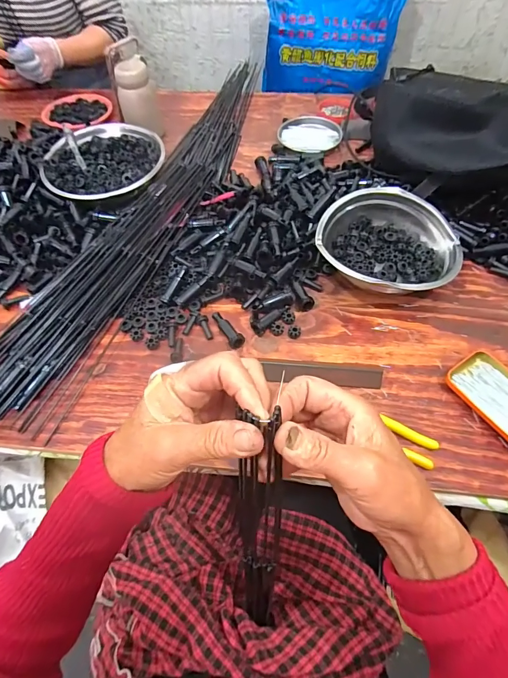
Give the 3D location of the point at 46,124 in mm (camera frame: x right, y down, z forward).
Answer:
(-495, -511, 907)

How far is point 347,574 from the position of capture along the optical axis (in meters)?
0.50

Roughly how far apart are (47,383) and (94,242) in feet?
0.80

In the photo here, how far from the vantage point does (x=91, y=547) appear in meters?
0.28

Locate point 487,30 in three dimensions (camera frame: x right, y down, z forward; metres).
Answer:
(0.950, -1.250, 1.544)

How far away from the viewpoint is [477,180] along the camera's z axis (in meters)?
0.67

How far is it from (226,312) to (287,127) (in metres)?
0.52

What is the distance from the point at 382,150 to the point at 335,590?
70.0 cm

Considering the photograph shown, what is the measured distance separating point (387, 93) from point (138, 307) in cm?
54.3

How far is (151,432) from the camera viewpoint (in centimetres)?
23.9

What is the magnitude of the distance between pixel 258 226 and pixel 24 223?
39.9 cm

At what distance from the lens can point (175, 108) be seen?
36.99 inches

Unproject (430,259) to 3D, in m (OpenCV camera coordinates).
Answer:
(0.284, -0.129, 0.612)

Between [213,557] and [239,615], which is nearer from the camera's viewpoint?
[239,615]

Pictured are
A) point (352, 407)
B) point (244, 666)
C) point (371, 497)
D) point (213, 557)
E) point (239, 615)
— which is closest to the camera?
point (371, 497)

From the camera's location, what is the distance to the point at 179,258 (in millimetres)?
630

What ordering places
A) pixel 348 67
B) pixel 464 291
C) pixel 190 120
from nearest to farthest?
pixel 464 291, pixel 190 120, pixel 348 67

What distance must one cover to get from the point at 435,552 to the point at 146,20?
2.13 m

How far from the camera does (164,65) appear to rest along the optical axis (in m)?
1.77

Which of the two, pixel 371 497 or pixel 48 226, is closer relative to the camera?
pixel 371 497

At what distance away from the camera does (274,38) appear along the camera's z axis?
1.42m

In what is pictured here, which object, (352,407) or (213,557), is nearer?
(352,407)

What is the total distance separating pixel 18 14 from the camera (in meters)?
1.00
